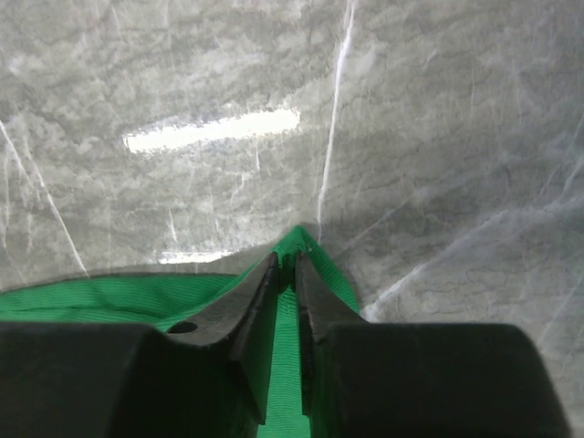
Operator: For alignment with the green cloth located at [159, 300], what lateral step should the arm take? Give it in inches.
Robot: left by 2.8 in
